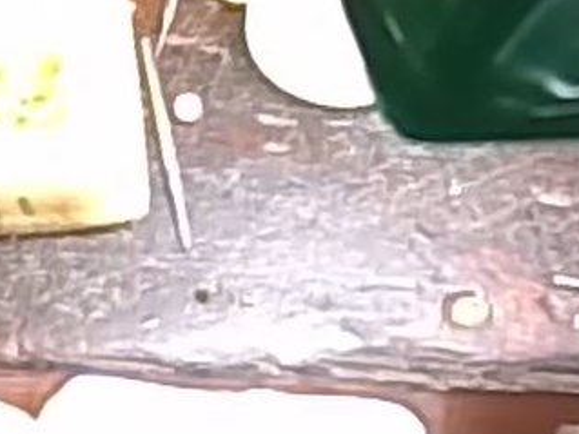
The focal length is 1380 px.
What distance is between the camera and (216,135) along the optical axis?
9.10 inches

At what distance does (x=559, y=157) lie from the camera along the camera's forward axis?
235 mm

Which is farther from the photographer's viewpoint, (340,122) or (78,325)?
(340,122)

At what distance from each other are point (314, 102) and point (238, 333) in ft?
0.149

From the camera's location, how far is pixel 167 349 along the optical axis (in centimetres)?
21.1

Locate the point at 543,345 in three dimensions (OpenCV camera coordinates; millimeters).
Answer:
(39, 20, 217)

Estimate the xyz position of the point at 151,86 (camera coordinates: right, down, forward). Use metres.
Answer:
(-0.023, -0.022, 0.232)

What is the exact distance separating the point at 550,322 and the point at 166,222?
63mm

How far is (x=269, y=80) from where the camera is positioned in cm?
23.7

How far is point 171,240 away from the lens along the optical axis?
22.0cm

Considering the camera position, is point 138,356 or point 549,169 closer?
point 138,356

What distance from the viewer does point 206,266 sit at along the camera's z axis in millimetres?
218

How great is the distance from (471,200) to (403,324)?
25 mm

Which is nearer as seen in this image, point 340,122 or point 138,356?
point 138,356

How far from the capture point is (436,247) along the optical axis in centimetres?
22.3

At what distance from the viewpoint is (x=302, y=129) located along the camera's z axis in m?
0.233

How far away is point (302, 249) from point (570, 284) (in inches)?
1.70

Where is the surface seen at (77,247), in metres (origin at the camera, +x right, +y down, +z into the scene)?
(-0.034, 0.005, 0.218)

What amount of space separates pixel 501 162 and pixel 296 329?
4.8 cm

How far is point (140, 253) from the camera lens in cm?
21.8
